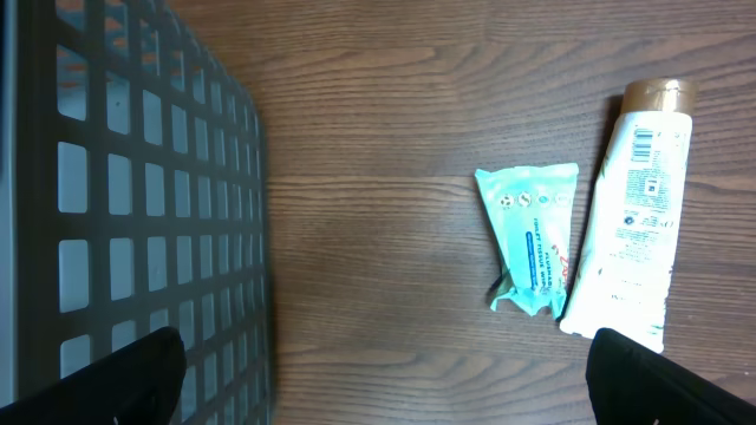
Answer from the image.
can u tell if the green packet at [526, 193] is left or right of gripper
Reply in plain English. To bring the tool in line with the green packet at [526, 193], nudge it right.
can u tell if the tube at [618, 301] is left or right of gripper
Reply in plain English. To bring the tool in line with the tube at [618, 301], nudge it right.
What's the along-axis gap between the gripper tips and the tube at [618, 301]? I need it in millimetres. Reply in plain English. Only counting the approach direction, the tube at [618, 301] is forward of the fingertip plane by 173 mm.
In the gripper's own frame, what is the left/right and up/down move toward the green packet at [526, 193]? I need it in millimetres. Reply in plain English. To center the green packet at [526, 193] on the tool axis, the gripper moves 121 mm to the right and 51 mm down.
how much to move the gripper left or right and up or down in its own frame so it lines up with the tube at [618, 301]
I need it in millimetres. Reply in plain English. The alignment correction needed for the tube at [618, 301] in the gripper frame is 192 mm to the right and 126 mm down.
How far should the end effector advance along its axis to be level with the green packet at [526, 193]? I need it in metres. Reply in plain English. In the pointing direction, the distance still to close between the jaws and the green packet at [526, 193] is 0.220 m.
